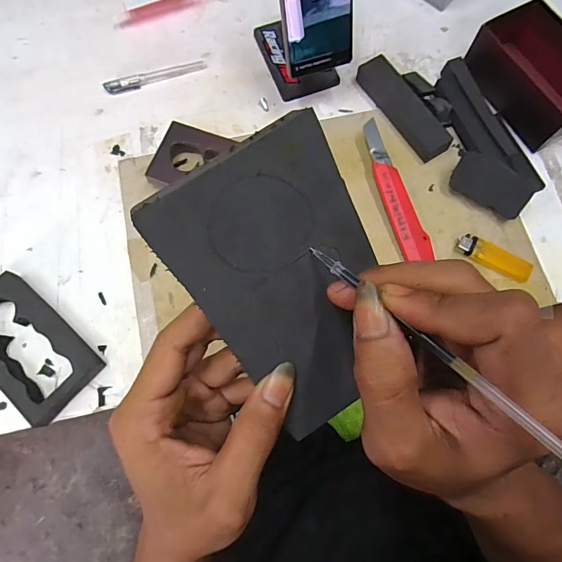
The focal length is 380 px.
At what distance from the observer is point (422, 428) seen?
0.473ft

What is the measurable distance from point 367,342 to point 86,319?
1.233 ft

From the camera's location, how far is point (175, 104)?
1.652 feet

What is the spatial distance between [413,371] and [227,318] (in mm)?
80

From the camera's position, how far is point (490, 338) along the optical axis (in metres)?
0.123

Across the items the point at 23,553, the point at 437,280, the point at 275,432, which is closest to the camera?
the point at 437,280

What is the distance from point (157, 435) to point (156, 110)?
45.1 centimetres

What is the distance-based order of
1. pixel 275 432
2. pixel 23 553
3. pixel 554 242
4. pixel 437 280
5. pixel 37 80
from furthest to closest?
pixel 23 553, pixel 37 80, pixel 554 242, pixel 275 432, pixel 437 280

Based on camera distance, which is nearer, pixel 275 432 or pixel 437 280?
pixel 437 280

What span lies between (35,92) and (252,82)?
0.289 meters

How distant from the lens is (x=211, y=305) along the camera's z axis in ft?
0.541

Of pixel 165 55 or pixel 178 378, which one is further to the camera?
pixel 165 55

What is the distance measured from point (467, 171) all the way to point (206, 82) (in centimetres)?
34.9

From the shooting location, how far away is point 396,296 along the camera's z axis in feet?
0.465

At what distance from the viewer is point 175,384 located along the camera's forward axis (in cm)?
18.6

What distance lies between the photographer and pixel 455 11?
0.551 m

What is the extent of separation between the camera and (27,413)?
1.250ft

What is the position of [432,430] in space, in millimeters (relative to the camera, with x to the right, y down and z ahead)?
(59, 58, 149)

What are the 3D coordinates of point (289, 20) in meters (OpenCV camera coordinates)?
(0.008, -0.271, 0.399)

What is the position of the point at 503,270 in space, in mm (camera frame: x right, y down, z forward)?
(248, -12, 428)

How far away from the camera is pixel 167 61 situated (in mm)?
521

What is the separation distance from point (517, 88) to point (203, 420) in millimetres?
523

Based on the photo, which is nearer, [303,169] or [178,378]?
[303,169]
